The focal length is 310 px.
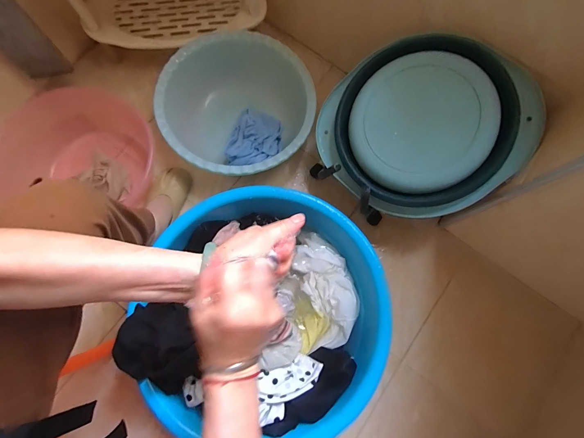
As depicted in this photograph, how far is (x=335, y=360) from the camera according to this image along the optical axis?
60.9cm

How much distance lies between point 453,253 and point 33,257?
82.7cm

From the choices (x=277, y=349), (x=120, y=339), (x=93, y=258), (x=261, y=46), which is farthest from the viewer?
(x=261, y=46)

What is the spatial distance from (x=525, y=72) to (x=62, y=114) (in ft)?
3.394

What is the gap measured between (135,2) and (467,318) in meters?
1.178

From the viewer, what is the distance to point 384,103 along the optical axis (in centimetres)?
63.3

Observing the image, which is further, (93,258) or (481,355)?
(481,355)

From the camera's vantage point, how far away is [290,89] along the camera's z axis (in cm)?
80.7

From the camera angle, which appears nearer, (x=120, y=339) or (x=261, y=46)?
(x=120, y=339)

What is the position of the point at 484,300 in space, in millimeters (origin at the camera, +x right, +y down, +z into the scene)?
(456, 194, 734)

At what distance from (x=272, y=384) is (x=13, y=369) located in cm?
37.7

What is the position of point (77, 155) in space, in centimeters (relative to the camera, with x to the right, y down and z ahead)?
(-57.6, -17.0, 83.1)

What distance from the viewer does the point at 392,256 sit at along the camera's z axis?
31.51 inches

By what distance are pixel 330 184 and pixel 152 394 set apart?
603mm

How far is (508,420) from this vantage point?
68.4 centimetres

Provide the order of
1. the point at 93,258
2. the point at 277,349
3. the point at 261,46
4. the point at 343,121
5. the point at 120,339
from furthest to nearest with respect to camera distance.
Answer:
1. the point at 261,46
2. the point at 343,121
3. the point at 277,349
4. the point at 120,339
5. the point at 93,258

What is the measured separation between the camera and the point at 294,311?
0.661m

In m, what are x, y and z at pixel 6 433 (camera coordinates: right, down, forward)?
(-0.331, 0.249, 0.359)

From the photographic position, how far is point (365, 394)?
1.848ft

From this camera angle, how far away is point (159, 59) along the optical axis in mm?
838

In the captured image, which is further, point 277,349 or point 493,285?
point 493,285

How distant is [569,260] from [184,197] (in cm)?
88.2

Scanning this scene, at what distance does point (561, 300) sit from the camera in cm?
70.8
